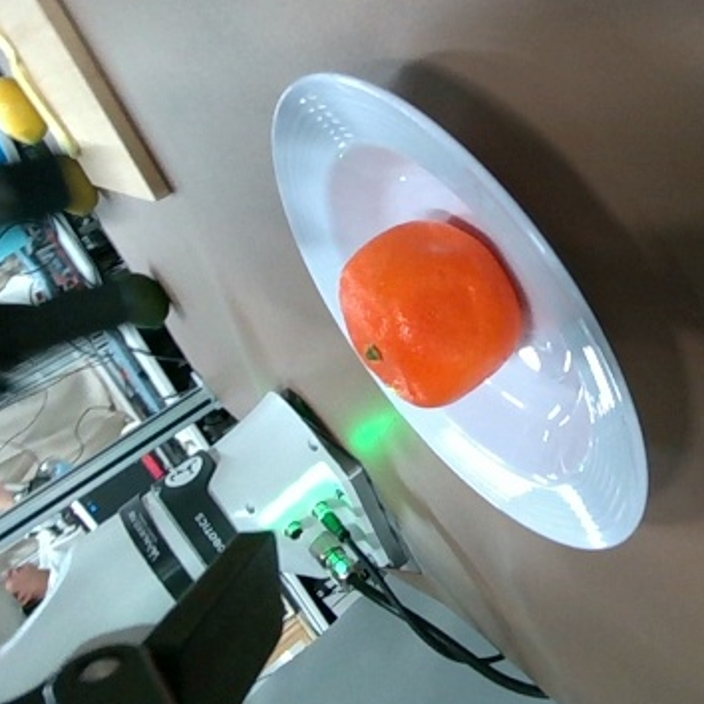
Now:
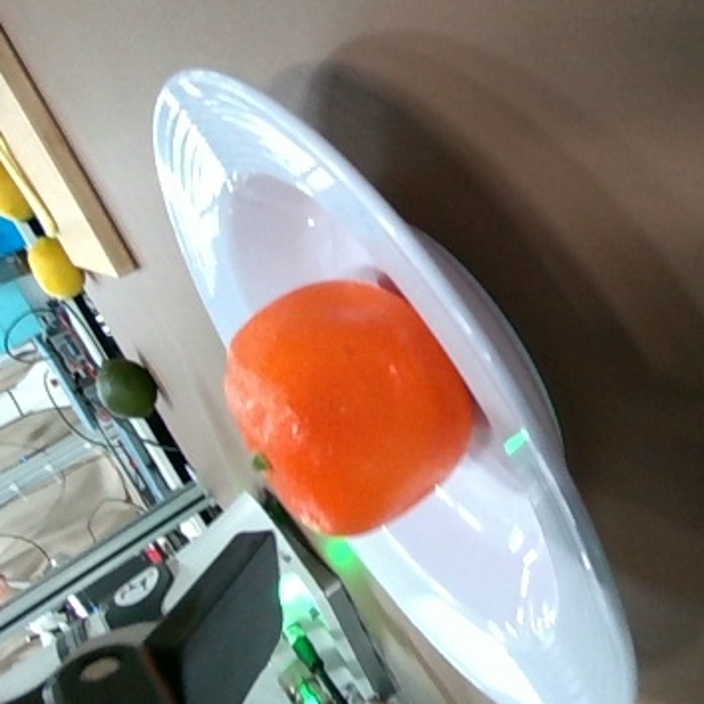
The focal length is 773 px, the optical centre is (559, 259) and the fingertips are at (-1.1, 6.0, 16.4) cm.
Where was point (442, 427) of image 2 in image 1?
[501, 331]
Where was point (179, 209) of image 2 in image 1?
[286, 165]
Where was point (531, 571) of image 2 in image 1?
[565, 432]
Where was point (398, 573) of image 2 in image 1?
[450, 441]
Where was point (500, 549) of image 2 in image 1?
[538, 419]
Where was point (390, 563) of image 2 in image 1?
[443, 434]
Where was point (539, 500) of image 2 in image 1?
[576, 379]
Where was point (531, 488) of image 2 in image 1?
[569, 372]
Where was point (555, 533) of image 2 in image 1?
[589, 402]
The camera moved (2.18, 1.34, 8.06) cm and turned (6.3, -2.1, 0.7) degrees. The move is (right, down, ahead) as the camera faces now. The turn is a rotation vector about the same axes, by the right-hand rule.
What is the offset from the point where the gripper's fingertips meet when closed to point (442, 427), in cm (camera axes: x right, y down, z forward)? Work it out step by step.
In image 1: (501, 331)
Lens distortion: small
With the camera's turn undone = (501, 331) rotated by (-6.3, 2.1, -0.7) degrees = (530, 418)
Shift in x = 530 − 442 = 88 px
Pixels from centre = 530 − 559 = -29 px
Depth = (focal length × move right − pixels from centre × move ahead) / shift = (773 × 2.18 − (-29) × 8.06) / 88 = (1685.14 − (-233.74)) / 88 = 1918.88 / 88 = 21.8 cm
Right of the camera = (x − centre x) × depth / focal length = (442 − 559) × 21.8 / 773 = -3.3 cm
Down from the camera = (y − centre y) × depth / focal length = (427 − 259) × 21.8 / 773 = 4.7 cm
Offset = (right, down, depth) − fingertips = (-3.3, 4.7, 21.8) − (-1.1, 6.0, 16.4) = (-2.2, -1.3, 5.4) cm
Between the fingers? no
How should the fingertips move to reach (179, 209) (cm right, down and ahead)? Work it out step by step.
In image 1: (286, 165)
Lens distortion: small
With the camera's turn undone = (286, 165) rotated by (-6.3, 2.1, -0.7) degrees = (319, 254)
Shift in x = 319 − 179 = 140 px
Pixels from centre = 319 − 559 = -240 px
Depth = (focal length × move right − pixels from centre × move ahead) / shift = (773 × 2.18 − (-240) × 8.06) / 140 = (1685.14 − (-1934.4)) / 140 = 3619.54 / 140 = 25.9 cm
Right of the camera = (x − centre x) × depth / focal length = (179 − 559) × 25.9 / 773 = -12.7 cm
Down from the camera = (y − centre y) × depth / focal length = (209 − 259) × 25.9 / 773 = -1.7 cm
Offset = (right, down, depth) − fingertips = (-12.7, -1.7, 25.9) − (-1.1, 6.0, 16.4) = (-11.6, -7.7, 9.5) cm
Between the fingers? no
